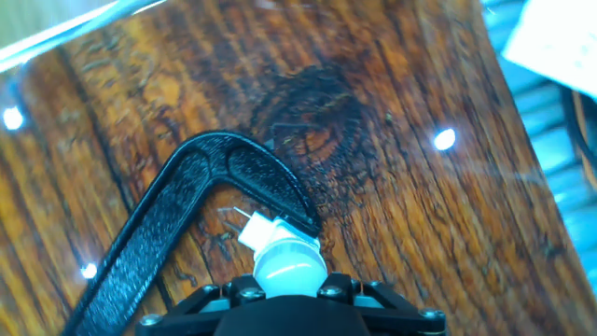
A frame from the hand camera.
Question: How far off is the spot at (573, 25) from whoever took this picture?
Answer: 11 inches

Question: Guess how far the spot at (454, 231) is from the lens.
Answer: 15 inches

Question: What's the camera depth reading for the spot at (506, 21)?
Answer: 14 inches

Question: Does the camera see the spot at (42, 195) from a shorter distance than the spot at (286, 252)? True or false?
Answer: false

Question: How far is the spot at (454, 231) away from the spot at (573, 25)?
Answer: 7 inches

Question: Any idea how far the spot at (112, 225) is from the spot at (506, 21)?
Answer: 15 inches

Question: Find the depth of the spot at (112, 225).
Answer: 14 inches

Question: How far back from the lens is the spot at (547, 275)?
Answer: 15 inches

